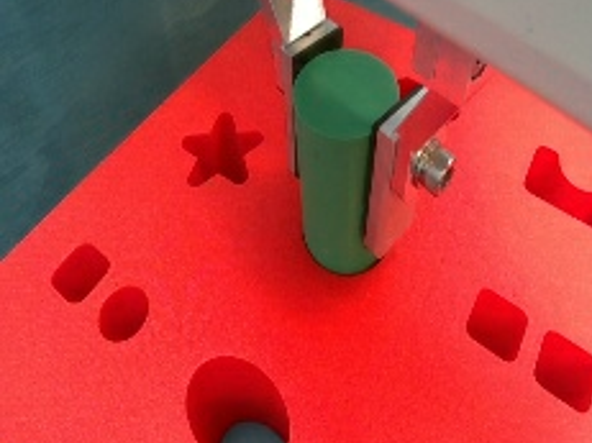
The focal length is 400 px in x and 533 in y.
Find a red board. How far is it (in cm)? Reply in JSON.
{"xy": [488, 387], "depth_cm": 13.3}
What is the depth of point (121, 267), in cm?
15.4
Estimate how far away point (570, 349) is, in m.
0.141
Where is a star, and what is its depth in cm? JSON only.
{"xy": [221, 152], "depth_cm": 19.7}
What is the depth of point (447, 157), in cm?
11.0
